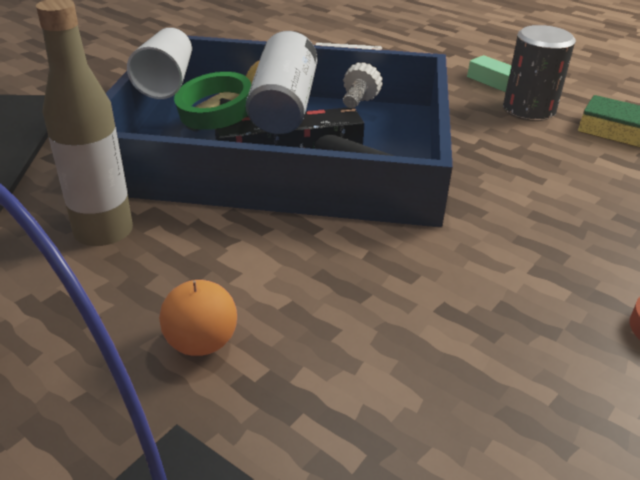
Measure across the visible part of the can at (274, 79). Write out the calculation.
Physical span ~ 6.1 cm
Edges: (255, 75), (309, 89)
Span in the image = sqrt((309 - 255)**2 + (89 - 75)**2) = 56 px
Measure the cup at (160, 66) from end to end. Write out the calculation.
Physical span ~ 9.0 cm
Edges: (135, 87), (190, 44)
Span in the image = sqrt((190 - 135)**2 + (87 - 44)**2) = 70 px
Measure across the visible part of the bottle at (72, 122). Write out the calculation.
Physical span ~ 5.8 cm
Edges: (47, 128), (112, 115)
Span in the image = sqrt((112 - 47)**2 + (128 - 115)**2) = 66 px
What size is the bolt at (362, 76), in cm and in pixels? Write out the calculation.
Physical span ~ 4.6 cm
Edges: (362, 63), (362, 100)
Span in the image = 100 - 63 = 37 px
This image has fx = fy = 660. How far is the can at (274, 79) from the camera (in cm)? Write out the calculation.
Depth = focal length * physical span / span in the image = 660 * 6.1 / 56 = 71.9 cm
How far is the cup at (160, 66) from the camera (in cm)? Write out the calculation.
Depth = focal length * physical span / span in the image = 660 * 9.0 / 70 = 84.9 cm
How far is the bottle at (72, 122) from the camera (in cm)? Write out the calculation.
Depth = focal length * physical span / span in the image = 660 * 5.8 / 66 = 58.0 cm
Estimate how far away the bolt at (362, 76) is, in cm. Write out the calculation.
Depth = focal length * physical span / span in the image = 660 * 4.6 / 37 = 82.1 cm
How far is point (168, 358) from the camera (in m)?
0.548
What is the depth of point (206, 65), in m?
0.940
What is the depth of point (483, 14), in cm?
126.2
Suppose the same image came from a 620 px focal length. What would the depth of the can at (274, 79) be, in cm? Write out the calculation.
Depth = focal length * physical span / span in the image = 620 * 6.1 / 56 = 67.5 cm
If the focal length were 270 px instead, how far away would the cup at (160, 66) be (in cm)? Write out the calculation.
Depth = focal length * physical span / span in the image = 270 * 9.0 / 70 = 34.7 cm
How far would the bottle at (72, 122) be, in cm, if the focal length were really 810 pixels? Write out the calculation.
Depth = focal length * physical span / span in the image = 810 * 5.8 / 66 = 71.2 cm
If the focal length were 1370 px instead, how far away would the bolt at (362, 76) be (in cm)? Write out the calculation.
Depth = focal length * physical span / span in the image = 1370 * 4.6 / 37 = 170.3 cm
